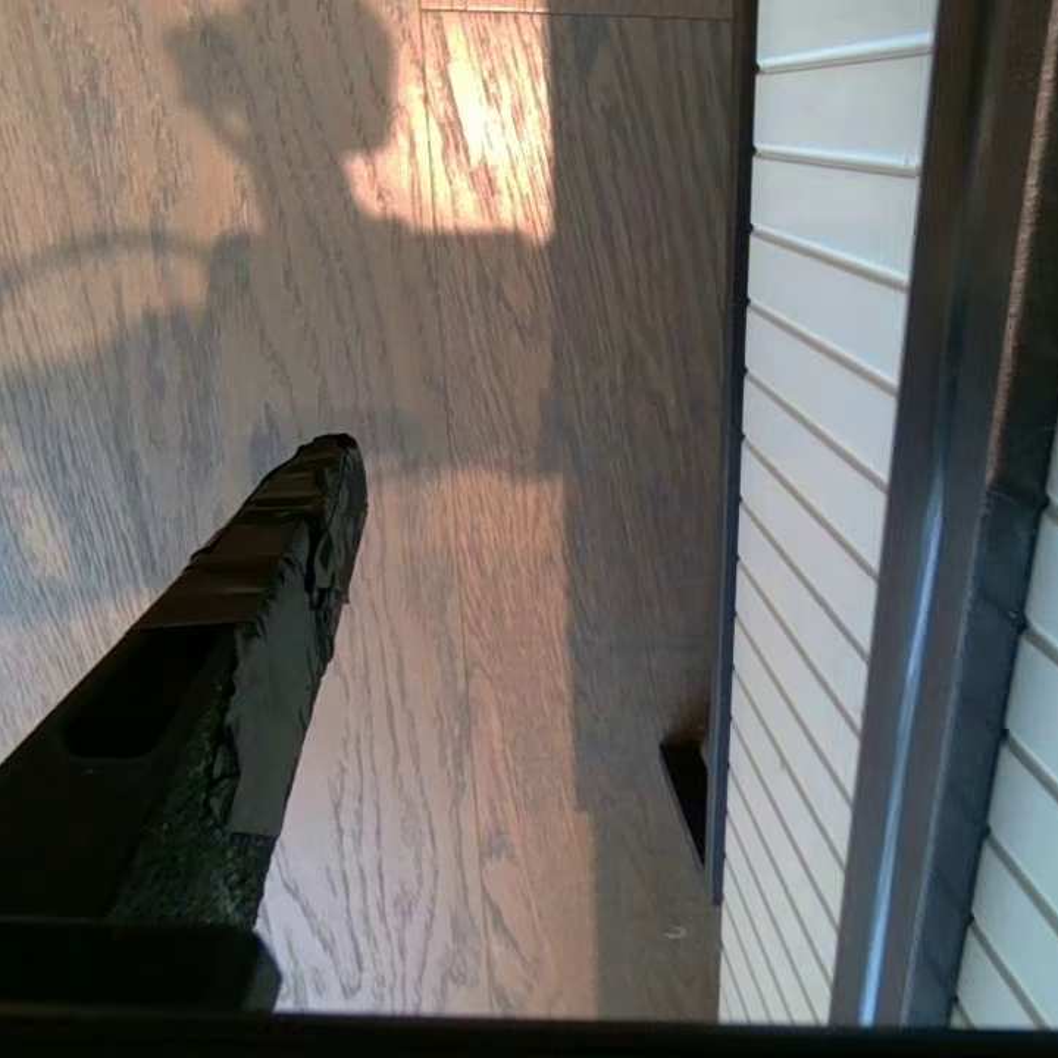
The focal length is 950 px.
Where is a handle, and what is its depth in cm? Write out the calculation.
Location: (973, 443)
Edge pixels: (887, 502), (1039, 518)
Size in the image = √((1039 - 887)² + (518 - 502)²) = 153 px
Real size ≈ 2.5 cm
Distance from the camera = focal length × real size / size in the image = 950 × 2.5 / 153 = 15.5 cm
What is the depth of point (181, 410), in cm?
37.6
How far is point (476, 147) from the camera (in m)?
0.361
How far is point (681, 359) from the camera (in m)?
0.411
